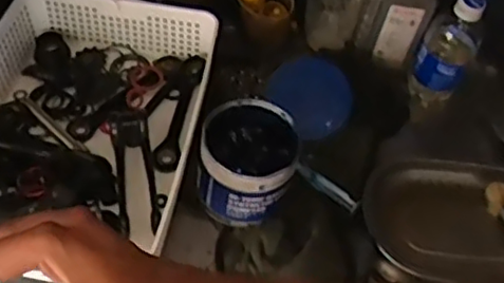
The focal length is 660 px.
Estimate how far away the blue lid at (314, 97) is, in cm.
80.5
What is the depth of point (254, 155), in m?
0.651
